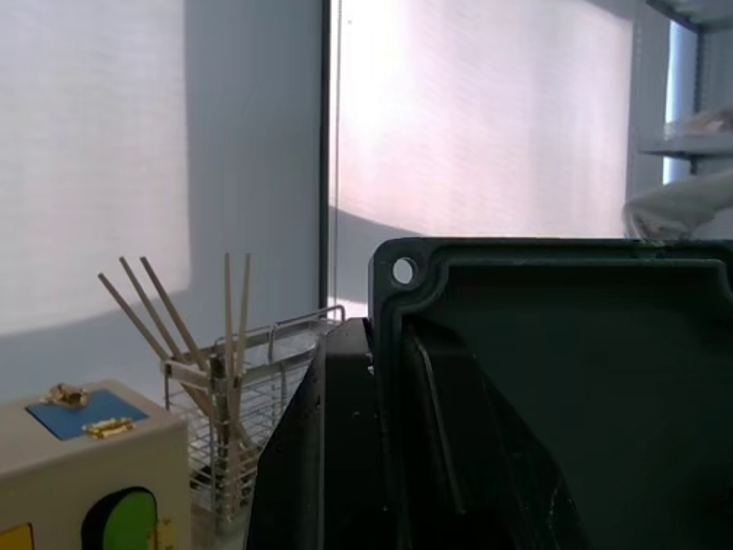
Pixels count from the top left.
Could you tell me how far apart the spot at pixel column 575, row 250 and the lid near column 589, row 419 really are? (Unit: centimeters) A rough figure will do. 3
Not the pixel distance, the real one: how far is the spot at pixel column 605, row 379 from the spot at pixel column 18, row 319? (Unit: centimeters) A rough figure will do. 79
i need the depth for the spot at pixel column 605, row 379
(Unit: centimeters) A rough figure will do. 11
So how far away from us is the spot at pixel column 16, row 15 in this picture? (Unit: centimeters) A rough figure will do. 68
